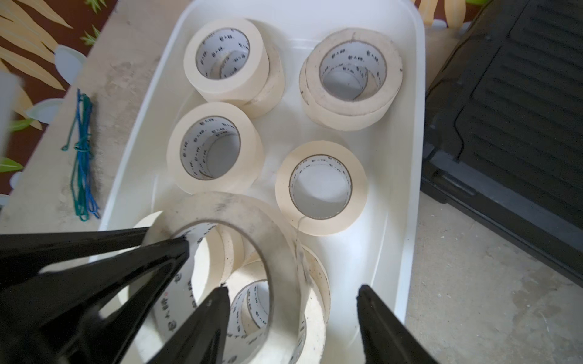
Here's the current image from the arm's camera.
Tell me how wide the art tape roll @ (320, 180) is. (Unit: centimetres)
approximately 11.6 centimetres
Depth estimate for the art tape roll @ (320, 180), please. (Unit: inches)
approximately 11.8 inches
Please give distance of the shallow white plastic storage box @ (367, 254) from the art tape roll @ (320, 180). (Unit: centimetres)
approximately 11.1 centimetres
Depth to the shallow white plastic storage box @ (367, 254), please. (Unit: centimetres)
approximately 26.1 centimetres
